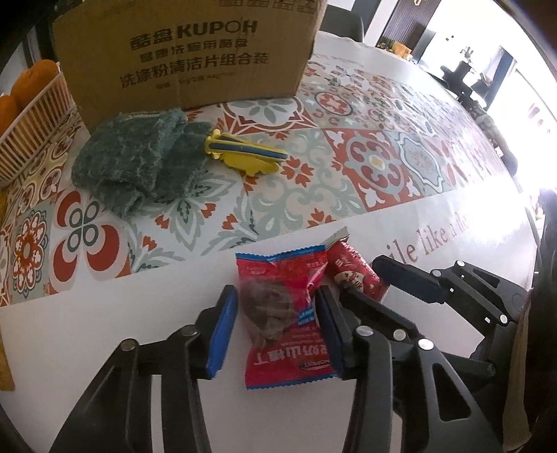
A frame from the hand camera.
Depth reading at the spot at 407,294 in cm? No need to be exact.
15 cm.
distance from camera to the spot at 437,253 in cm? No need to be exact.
17 cm.
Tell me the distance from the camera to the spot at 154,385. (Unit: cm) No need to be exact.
9 cm.
